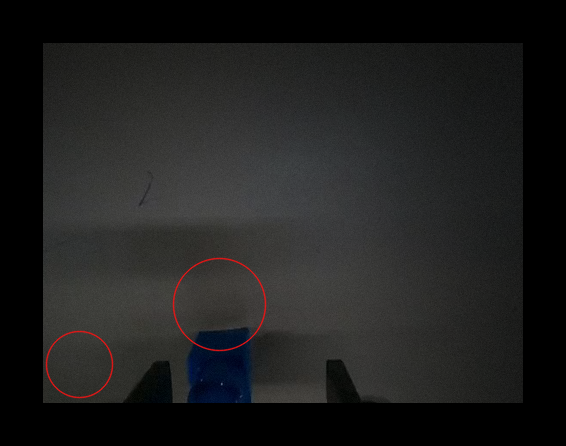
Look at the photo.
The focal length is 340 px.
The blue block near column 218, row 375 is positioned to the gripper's left.
